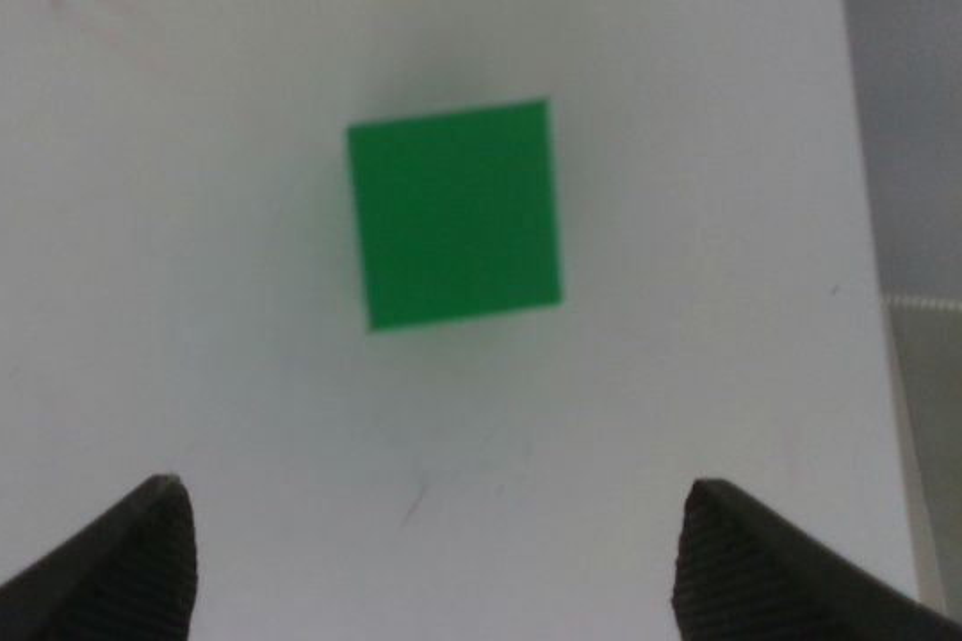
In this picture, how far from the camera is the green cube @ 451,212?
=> ~19.7 centimetres.
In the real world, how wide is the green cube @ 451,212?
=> ~5.3 centimetres.
